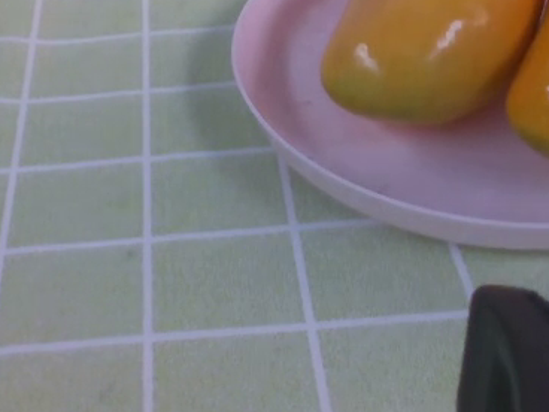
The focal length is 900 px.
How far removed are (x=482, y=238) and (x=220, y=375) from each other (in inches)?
3.40

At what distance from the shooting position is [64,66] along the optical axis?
0.357 metres

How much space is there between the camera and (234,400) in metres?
0.245

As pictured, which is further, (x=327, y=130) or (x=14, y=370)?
(x=327, y=130)

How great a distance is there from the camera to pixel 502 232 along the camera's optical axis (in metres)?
0.266

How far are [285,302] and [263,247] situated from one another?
0.023 metres

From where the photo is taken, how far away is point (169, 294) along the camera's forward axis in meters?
0.271

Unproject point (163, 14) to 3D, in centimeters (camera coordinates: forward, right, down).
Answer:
(38.3, -4.8, -8.3)

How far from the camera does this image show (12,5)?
0.392 m

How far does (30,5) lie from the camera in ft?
1.283

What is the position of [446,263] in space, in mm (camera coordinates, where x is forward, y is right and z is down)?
(279, 51, 17)

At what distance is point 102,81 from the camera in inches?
13.73

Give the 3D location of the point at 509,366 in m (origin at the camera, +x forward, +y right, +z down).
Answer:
(0.090, 0.022, 0.015)

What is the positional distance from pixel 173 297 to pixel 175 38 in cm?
14.0

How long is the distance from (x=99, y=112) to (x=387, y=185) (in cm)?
11.2

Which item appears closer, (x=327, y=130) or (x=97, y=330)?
(x=97, y=330)

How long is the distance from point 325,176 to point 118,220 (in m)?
0.070

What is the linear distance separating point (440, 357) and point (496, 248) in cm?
4.5

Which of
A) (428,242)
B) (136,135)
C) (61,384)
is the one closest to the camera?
(61,384)

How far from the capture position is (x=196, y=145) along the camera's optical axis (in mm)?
320

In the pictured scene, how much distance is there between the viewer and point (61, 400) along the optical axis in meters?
0.245

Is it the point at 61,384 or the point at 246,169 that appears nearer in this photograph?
the point at 61,384

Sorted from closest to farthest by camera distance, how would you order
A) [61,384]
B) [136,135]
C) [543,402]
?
[543,402], [61,384], [136,135]
